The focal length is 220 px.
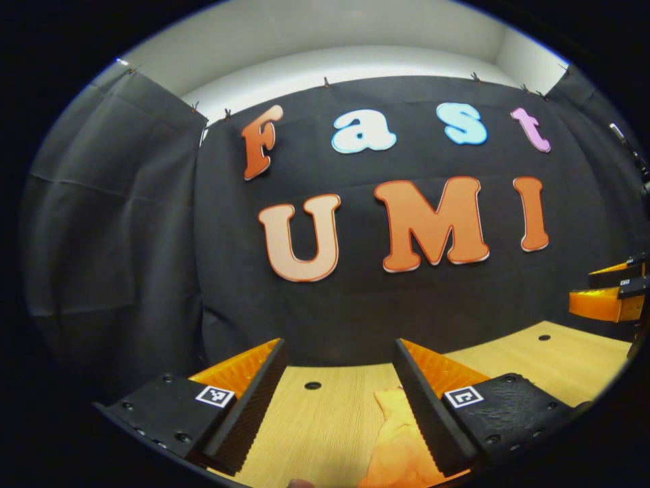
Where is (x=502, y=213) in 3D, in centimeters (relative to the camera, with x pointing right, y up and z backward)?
(66.1, 13.9, -60.2)

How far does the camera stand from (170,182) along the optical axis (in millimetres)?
771

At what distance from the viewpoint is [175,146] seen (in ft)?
2.609

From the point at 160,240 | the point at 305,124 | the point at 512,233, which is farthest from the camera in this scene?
the point at 305,124

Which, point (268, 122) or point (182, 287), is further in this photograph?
point (268, 122)

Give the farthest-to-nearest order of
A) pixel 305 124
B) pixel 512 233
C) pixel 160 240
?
pixel 305 124 > pixel 160 240 > pixel 512 233

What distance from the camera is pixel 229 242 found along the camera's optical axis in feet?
2.772

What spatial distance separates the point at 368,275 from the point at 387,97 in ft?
2.857

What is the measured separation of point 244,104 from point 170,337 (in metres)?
1.387

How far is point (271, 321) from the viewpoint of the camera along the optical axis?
0.778 meters

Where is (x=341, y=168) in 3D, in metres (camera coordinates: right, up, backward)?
(0.058, 0.317, -0.755)

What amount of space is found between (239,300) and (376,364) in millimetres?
616

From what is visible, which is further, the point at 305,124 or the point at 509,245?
the point at 305,124

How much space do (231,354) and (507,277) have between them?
1.191m

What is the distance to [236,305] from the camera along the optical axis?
813 millimetres

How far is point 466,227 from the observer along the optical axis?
0.632 m

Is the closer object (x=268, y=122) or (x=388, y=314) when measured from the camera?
(x=388, y=314)

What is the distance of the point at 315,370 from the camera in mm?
685

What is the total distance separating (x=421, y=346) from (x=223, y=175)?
1.163 meters

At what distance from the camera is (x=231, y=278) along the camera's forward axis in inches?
32.58

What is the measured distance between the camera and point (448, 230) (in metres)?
0.647

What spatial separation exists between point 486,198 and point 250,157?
1004 millimetres

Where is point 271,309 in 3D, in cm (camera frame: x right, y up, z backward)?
(-20.7, -28.2, -78.0)
